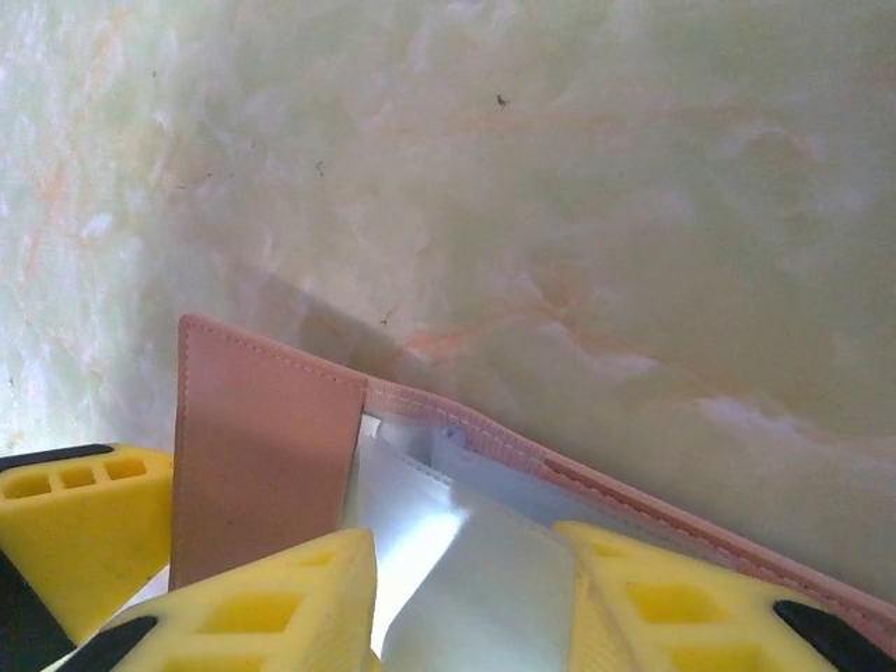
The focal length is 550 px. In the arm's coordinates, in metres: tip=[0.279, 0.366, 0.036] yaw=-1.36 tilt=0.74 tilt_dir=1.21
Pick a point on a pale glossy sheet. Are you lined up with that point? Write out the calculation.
Pale glossy sheet: at (420, 532)
Where the gripper would land if it went straight down: (511, 520)
Offset right in the picture ≈ -0.022 m
Offset up in the picture ≈ -0.008 m
Picture right, in the arm's axes = (cos(yaw), sin(yaw)) = (cos(-1.36), sin(-1.36)) = (0.209, -0.978)
Picture up, in the arm's axes = (-sin(yaw), cos(yaw)) = (0.978, 0.209)
Move = offset right × picture right + offset up × picture up = -0.022 × (0.209, -0.978) + (-0.008) × (0.978, 0.209) = (-0.012, 0.020) m
Goal = tip + move = (0.279, 0.366) + (-0.012, 0.020) = (0.267, 0.386) m
Length of the move = √((-0.012)² + 0.020²) = 0.023 m
Lined up (within 0.02 m)? 0.023 ≥ 0.02, so no
